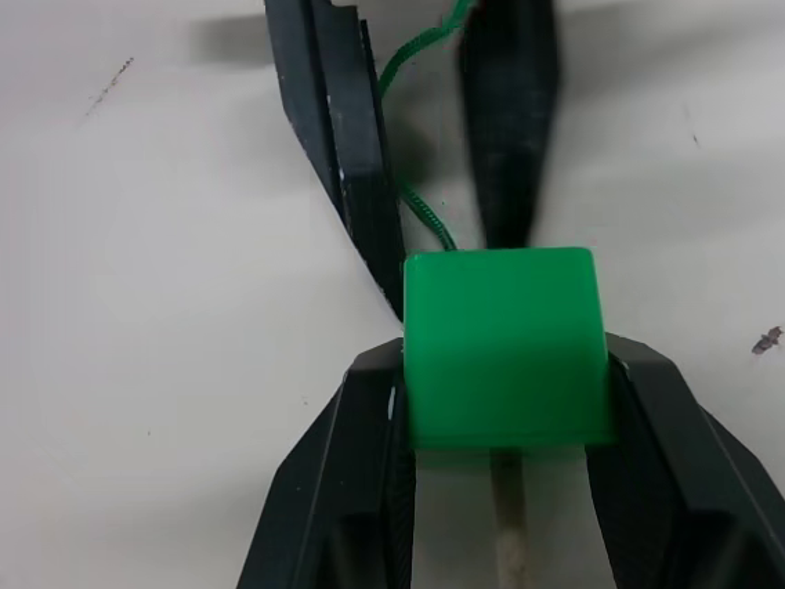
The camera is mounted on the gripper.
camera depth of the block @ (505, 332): 7.6 cm
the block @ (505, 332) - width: 2.8 cm
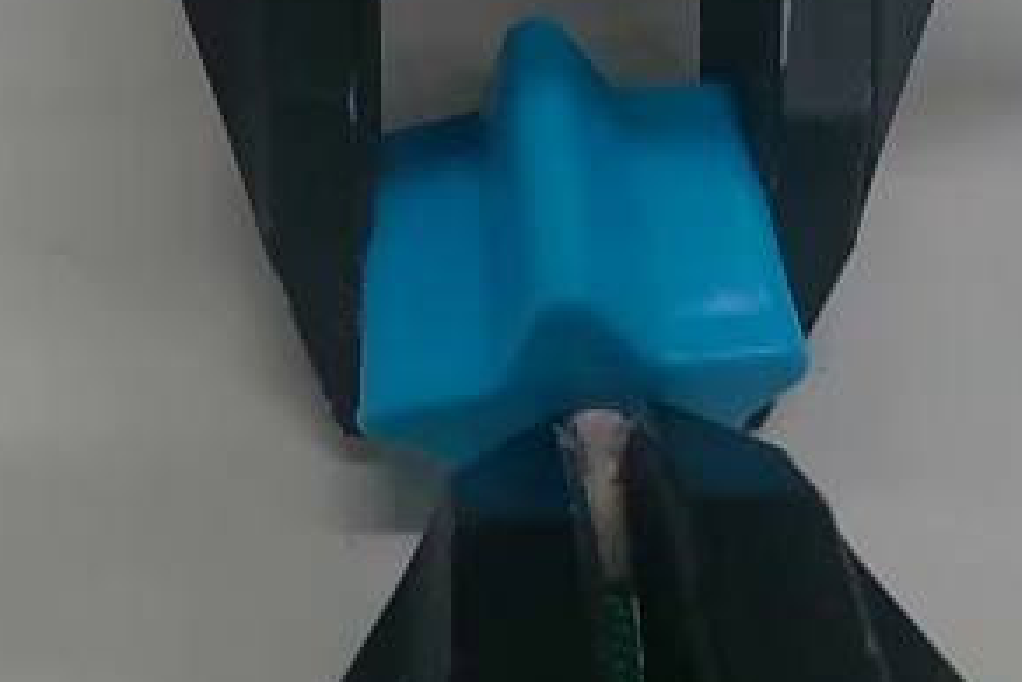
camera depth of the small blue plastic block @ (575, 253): 9.6 cm
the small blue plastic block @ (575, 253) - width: 3.1 cm
